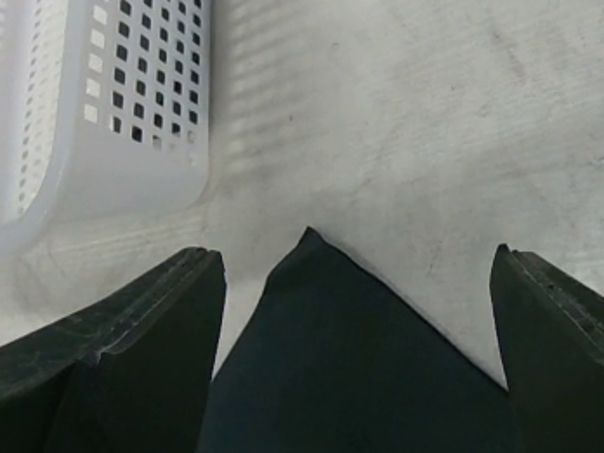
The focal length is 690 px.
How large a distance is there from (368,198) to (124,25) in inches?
4.99

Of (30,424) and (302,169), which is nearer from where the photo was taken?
(30,424)

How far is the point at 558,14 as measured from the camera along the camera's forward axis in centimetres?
24.3

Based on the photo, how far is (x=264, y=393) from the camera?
305mm

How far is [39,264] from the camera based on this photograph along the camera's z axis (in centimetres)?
44.1

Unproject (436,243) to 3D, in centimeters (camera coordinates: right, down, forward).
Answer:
(5.2, 0.7, 26.3)

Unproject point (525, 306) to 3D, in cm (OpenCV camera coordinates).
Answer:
(4.0, 1.4, 12.1)

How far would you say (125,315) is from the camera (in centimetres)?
10.4

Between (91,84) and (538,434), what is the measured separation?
213mm

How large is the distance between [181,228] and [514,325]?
252mm

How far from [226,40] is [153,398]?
0.919 feet

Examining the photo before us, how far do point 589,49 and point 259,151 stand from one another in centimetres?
16.0

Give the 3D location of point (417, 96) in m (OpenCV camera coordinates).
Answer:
(0.048, -0.054, 0.278)

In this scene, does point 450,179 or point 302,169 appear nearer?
point 450,179

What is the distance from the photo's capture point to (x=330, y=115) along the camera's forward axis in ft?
1.006

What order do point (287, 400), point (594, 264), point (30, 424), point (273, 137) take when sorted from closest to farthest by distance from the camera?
1. point (30, 424)
2. point (594, 264)
3. point (287, 400)
4. point (273, 137)

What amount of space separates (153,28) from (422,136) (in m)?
0.131

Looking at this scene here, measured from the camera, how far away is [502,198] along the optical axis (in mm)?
248

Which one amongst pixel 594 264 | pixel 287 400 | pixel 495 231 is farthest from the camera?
pixel 287 400

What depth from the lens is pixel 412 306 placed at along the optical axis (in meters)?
0.266

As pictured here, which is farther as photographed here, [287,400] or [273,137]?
[273,137]

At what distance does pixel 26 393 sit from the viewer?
0.240 ft

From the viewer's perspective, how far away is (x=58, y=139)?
24.9 cm
